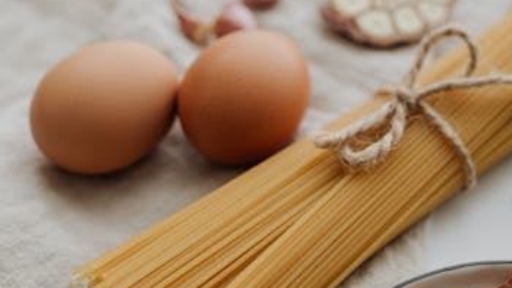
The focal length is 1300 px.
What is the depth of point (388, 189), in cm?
44.4
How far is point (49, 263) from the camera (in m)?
0.440
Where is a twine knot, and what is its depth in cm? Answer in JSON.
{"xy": [413, 103], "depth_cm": 45.5}
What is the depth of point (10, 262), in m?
0.438
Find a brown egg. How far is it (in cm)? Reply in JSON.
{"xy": [104, 107], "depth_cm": 44.2}
